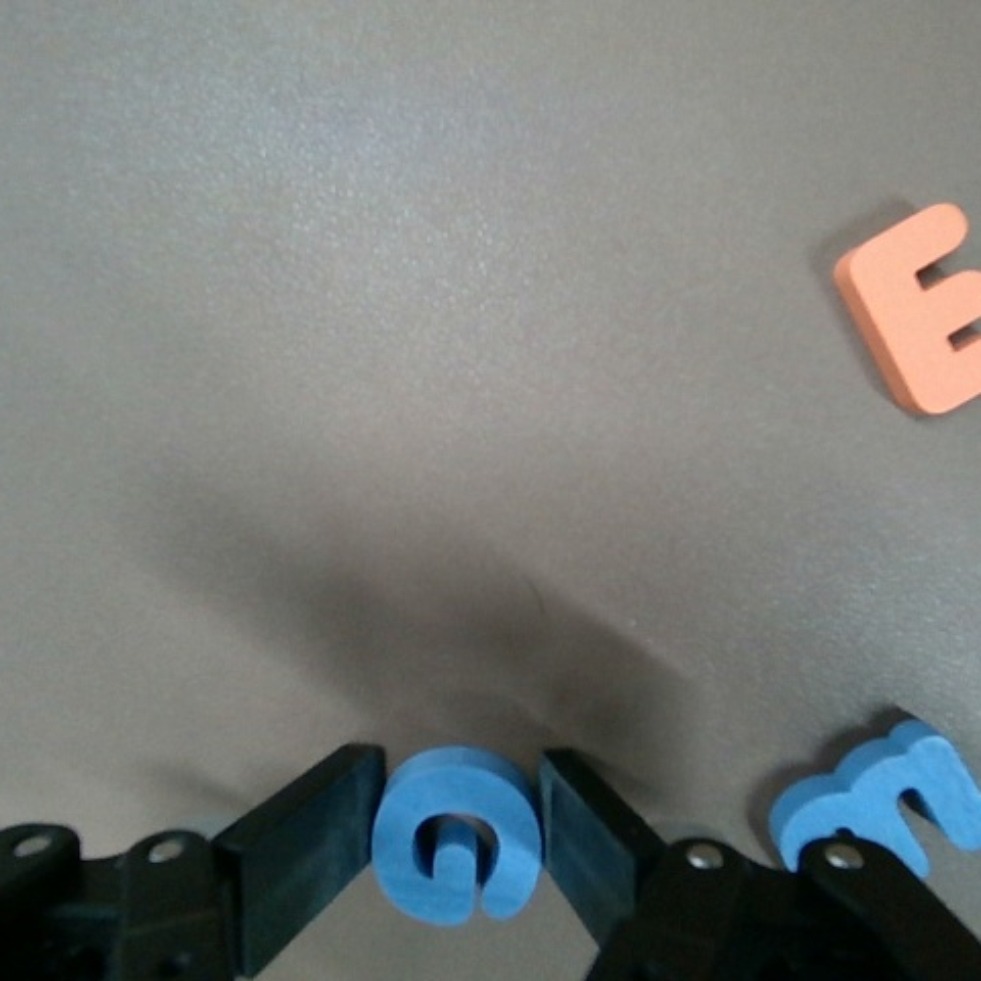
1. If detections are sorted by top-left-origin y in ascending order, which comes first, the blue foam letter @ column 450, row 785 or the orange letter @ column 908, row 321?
the orange letter
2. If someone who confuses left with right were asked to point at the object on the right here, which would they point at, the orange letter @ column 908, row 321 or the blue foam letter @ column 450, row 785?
the blue foam letter
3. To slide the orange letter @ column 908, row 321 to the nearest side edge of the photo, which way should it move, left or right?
right
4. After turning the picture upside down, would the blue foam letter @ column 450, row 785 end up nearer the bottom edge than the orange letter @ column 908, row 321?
no
